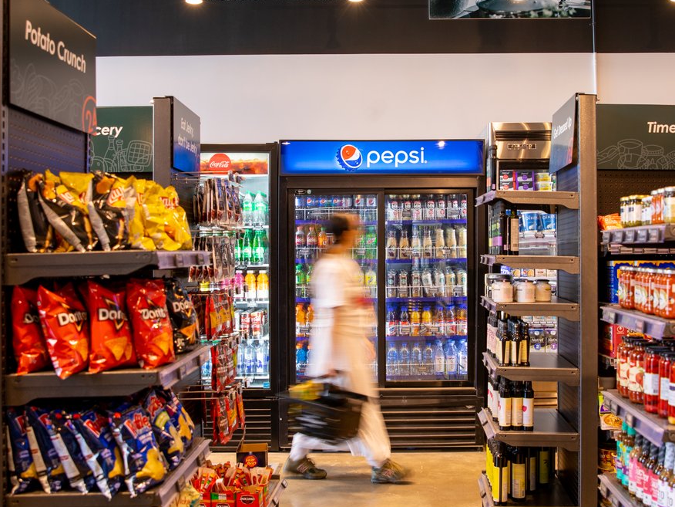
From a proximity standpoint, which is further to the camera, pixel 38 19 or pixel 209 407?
pixel 209 407

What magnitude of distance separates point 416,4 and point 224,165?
2.42m

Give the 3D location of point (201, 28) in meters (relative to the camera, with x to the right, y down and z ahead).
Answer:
(-1.31, -2.17, 7.31)

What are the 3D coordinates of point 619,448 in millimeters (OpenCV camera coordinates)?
(1208, 834, 3079)

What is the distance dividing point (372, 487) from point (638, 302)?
3.36m

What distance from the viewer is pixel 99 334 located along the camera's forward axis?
240cm

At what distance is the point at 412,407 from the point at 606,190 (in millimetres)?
2754

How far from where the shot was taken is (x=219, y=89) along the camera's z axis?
23.8 ft

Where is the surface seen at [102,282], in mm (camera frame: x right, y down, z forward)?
(-806, 102, 2572)

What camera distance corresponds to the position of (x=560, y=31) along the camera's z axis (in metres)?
7.16

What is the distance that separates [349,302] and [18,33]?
10.6 ft

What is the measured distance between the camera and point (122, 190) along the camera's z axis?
2577 mm

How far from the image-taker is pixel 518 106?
7.14 meters

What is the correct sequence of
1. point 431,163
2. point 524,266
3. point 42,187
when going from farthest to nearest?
point 431,163
point 524,266
point 42,187

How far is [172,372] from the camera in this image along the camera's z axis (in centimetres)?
251

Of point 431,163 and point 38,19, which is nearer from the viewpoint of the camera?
point 38,19

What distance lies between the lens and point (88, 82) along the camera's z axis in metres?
3.11

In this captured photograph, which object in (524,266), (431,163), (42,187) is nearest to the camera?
(42,187)

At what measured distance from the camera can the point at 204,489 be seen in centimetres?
441

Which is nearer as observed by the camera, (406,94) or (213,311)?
(213,311)

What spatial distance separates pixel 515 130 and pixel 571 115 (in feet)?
6.25

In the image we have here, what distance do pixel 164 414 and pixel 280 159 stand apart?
4.48 meters

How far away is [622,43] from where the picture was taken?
7.17 meters
